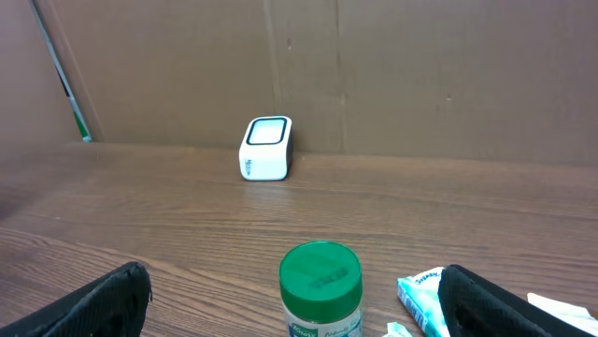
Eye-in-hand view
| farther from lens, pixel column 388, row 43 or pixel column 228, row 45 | pixel column 228, row 45 |
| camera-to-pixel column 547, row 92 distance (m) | 0.474 |
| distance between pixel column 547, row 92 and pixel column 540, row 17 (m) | 0.113 |
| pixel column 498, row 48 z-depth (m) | 0.473 |
